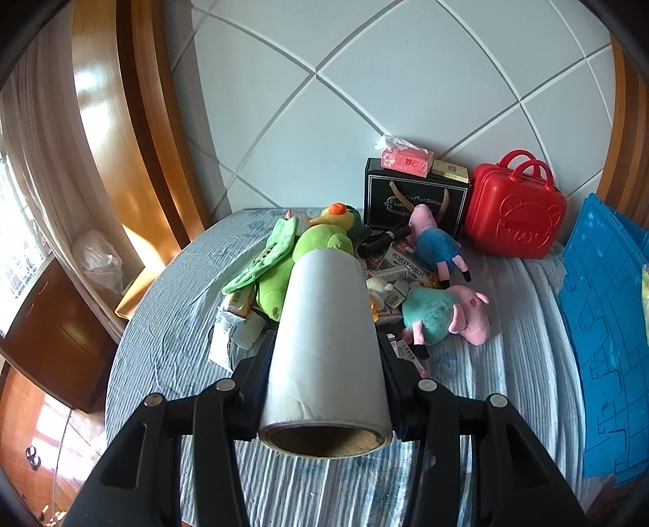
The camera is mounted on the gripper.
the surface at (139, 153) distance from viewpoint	0.554 m.
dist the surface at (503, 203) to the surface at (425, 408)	0.588 m.
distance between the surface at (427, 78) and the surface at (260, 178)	0.604 m.
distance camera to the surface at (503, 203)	0.456 m.
